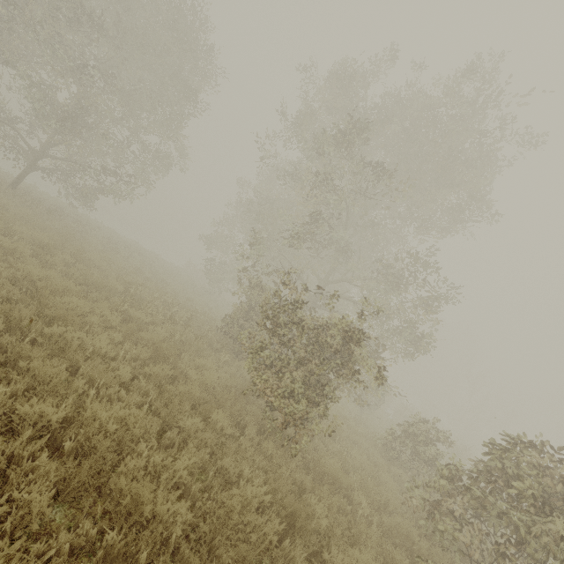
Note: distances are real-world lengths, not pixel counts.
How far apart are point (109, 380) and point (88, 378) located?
1.26ft

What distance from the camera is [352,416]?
547 inches

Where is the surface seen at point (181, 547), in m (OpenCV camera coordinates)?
(-1.14, 3.04, 3.22)

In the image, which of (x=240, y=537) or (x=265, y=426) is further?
(x=265, y=426)

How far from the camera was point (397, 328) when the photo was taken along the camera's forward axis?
12461 millimetres

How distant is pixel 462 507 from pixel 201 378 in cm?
636

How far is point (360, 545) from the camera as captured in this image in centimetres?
503

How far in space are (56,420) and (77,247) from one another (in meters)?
9.94

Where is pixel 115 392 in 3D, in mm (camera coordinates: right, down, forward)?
(-3000, 1987, 5066)

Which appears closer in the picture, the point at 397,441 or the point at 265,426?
the point at 265,426

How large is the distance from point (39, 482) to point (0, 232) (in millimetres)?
9749

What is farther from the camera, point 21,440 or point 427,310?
point 427,310

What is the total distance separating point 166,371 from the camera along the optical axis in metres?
6.10

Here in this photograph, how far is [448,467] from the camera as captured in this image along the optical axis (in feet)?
21.2

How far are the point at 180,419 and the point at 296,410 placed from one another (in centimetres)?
234

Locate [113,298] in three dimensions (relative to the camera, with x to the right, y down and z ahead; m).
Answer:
(-5.50, 0.53, 9.20)

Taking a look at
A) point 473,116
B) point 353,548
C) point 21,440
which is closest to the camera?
point 21,440

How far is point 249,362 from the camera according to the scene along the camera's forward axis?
7.23 m

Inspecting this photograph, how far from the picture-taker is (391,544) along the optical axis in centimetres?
543

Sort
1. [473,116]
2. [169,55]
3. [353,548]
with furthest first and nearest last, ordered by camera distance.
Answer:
[169,55], [473,116], [353,548]

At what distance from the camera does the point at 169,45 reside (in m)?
14.2

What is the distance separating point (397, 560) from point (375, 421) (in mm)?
12907

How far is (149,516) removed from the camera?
2.87 m
